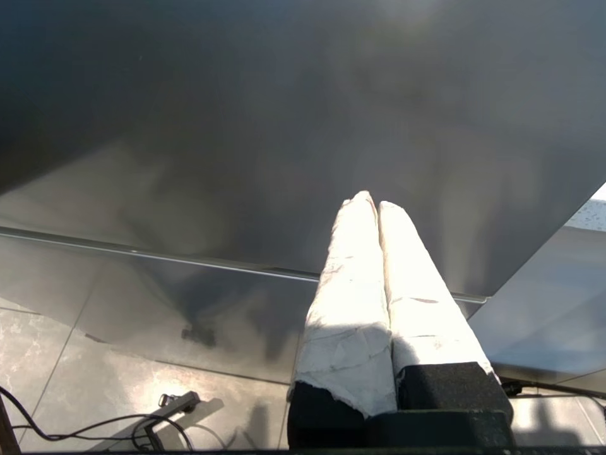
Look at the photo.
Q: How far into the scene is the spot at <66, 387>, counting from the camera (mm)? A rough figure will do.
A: 1010
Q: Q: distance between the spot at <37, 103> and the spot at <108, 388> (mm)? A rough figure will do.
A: 912
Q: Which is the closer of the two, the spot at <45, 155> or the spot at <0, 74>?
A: spot at <0, 74>
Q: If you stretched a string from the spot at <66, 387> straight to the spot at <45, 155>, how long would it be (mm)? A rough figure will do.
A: 908
